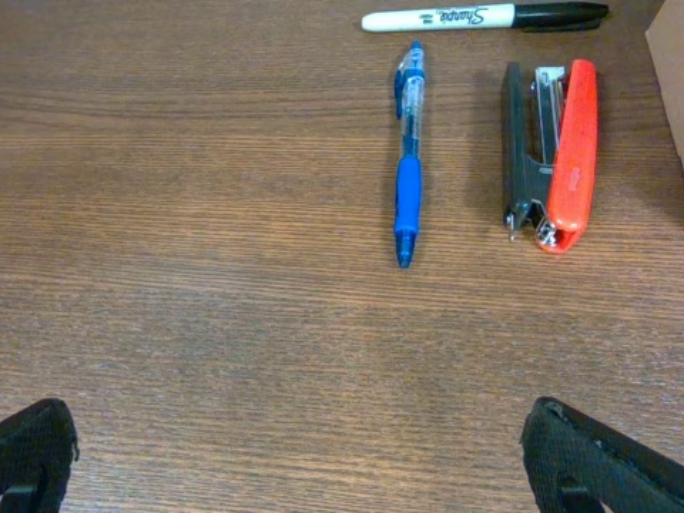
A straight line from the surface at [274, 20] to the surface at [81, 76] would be 13.1 centimetres long.
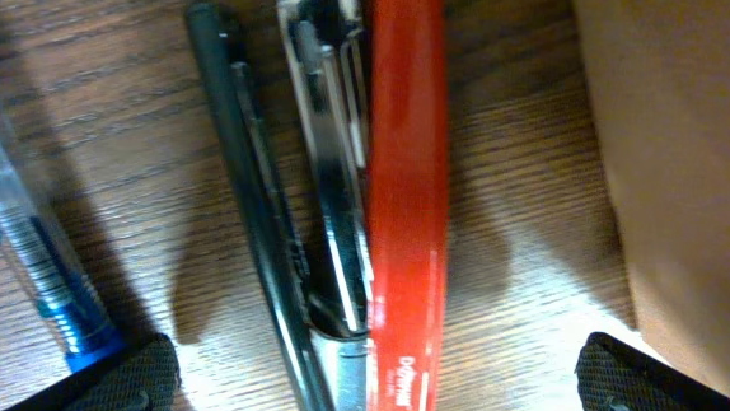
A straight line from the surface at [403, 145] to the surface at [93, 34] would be 6.3 centimetres long.
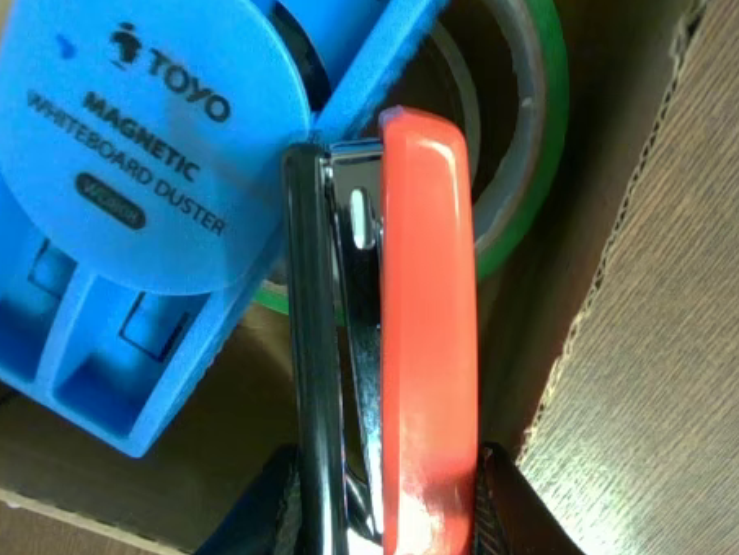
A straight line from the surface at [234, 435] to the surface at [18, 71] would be 10.4 centimetres long.
